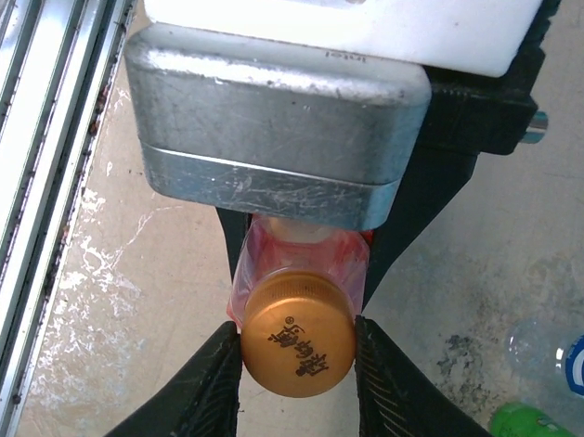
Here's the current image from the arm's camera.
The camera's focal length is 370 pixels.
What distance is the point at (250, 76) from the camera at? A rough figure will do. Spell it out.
four centimetres

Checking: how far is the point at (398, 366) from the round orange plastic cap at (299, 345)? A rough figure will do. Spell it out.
three centimetres

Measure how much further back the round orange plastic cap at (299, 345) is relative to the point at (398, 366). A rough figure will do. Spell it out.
two centimetres

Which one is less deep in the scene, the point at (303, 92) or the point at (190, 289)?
the point at (303, 92)

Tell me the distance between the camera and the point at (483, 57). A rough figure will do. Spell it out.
five centimetres

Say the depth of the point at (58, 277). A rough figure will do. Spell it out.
twenty-nine centimetres

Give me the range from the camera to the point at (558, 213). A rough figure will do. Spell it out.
forty-three centimetres

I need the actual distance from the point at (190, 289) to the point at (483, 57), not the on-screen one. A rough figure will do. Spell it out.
thirty-one centimetres

